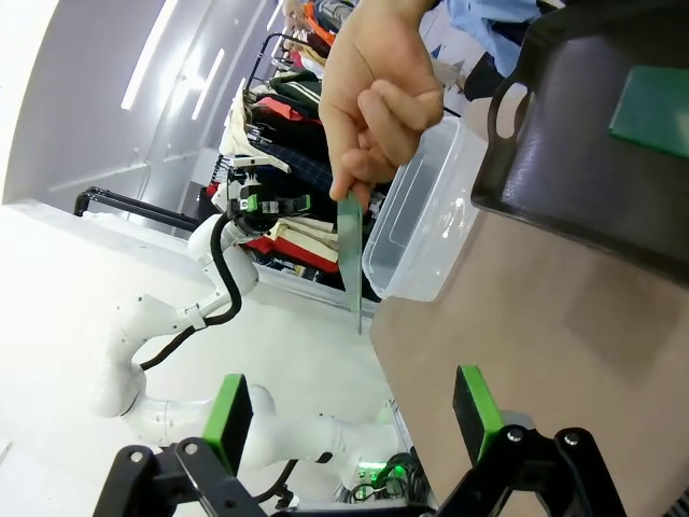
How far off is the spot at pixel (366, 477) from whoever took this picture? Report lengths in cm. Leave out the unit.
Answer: 81.0
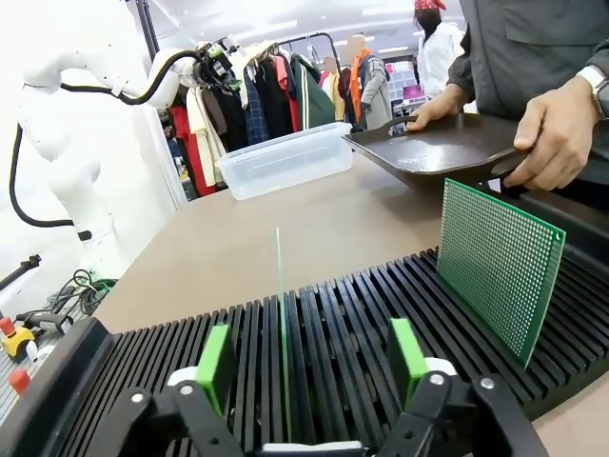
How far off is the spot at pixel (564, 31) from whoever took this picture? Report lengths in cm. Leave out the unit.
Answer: 30.7
